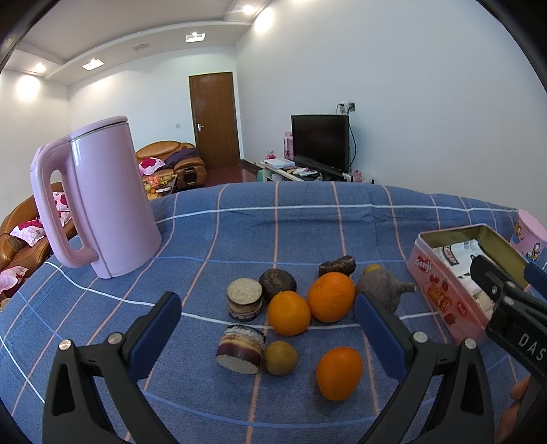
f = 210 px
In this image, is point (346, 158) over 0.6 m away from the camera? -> yep
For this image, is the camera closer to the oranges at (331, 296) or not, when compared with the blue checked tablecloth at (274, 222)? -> yep
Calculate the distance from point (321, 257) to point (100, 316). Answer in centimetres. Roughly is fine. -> approx. 29 cm
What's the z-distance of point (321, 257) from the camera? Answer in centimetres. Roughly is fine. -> approx. 26 cm
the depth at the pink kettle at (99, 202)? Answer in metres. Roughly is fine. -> approx. 0.20 m
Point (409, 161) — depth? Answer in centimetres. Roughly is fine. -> approx. 102 cm
